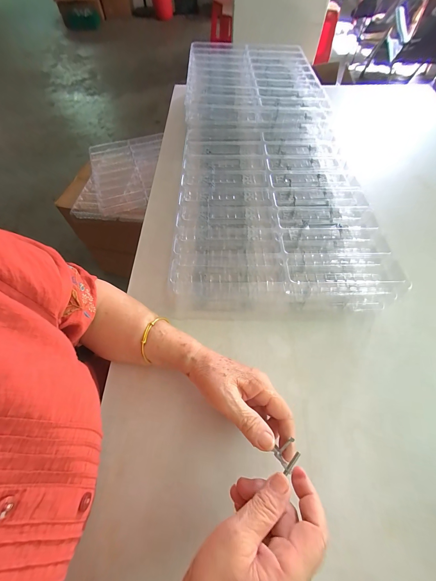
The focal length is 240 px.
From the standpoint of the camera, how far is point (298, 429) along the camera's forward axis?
1.051ft

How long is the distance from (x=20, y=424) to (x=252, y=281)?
0.995 feet

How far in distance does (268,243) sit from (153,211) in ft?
0.94

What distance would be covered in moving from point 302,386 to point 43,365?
1.047 ft

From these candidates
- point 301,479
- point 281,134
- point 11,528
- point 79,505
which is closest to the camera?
point 11,528

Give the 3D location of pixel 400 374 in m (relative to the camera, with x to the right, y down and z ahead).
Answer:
(0.269, 0.123, 0.348)

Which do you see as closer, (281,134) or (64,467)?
(64,467)

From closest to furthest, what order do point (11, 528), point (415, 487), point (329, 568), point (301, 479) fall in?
1. point (11, 528)
2. point (301, 479)
3. point (329, 568)
4. point (415, 487)

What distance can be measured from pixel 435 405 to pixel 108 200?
1009 millimetres

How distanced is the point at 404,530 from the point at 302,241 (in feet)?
1.25

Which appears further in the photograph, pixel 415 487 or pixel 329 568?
pixel 415 487

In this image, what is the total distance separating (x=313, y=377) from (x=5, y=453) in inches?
13.69

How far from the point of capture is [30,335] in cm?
20.7

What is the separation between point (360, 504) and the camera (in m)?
0.28

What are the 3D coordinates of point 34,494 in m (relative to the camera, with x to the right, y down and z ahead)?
(-0.133, 0.148, 0.172)

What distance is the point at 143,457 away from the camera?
1.013 feet

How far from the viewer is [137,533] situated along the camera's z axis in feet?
0.88

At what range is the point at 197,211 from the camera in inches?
16.98

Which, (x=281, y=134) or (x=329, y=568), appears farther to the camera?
(x=281, y=134)

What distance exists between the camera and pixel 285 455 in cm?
26.1

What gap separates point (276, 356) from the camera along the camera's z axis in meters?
0.36

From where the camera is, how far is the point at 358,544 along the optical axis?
26.1cm

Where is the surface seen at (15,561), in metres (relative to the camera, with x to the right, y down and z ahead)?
(-0.133, 0.178, 0.156)
